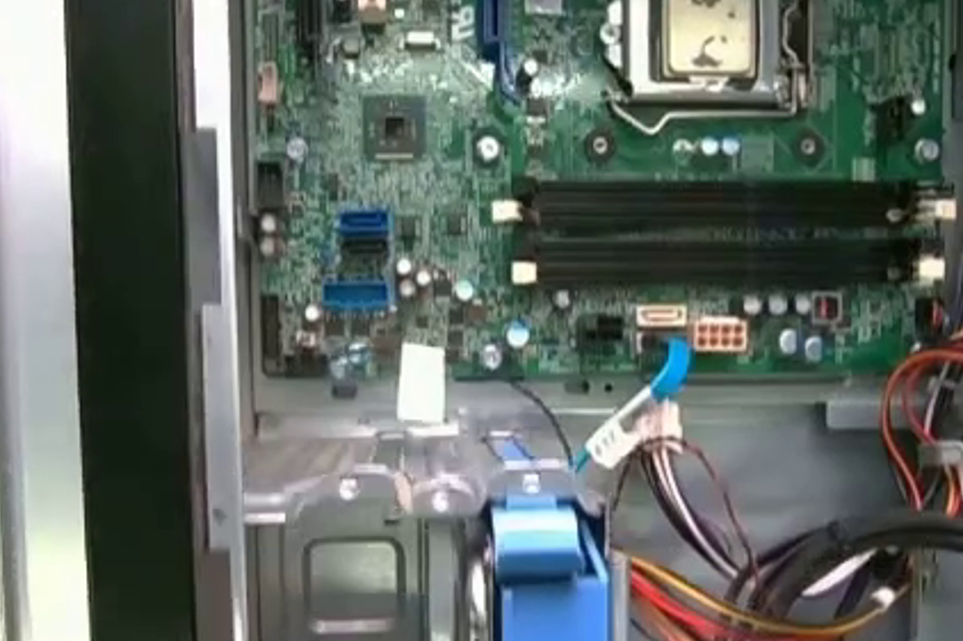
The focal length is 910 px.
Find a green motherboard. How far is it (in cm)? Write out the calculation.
Position in the image: (601, 92)
Opposite edges: (256, 107), (943, 107)
Apparent size = 943 - 256 = 687 px
Physical size ≈ 24.4 cm
Distance = focal length × physical size / apparent size = 910 × 24.4 / 687 = 32.3 cm
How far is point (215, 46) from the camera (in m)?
0.16
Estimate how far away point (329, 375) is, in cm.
31.2
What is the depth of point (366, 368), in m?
0.31
